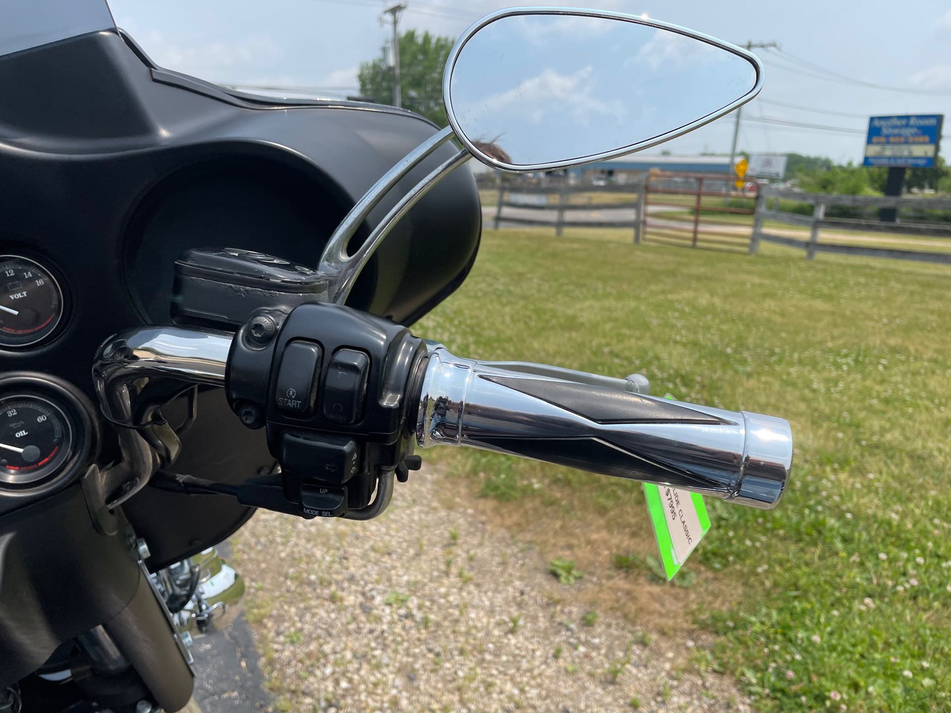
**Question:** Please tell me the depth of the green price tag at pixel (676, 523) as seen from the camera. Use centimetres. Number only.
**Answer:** 38.6

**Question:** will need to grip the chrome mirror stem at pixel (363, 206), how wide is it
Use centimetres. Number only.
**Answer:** 1.8

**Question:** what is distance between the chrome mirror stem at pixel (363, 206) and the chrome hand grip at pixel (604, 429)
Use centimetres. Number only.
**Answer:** 13.4

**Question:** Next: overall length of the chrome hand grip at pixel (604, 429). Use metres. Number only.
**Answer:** 0.129

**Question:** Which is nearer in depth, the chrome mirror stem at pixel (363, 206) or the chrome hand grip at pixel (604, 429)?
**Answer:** chrome hand grip

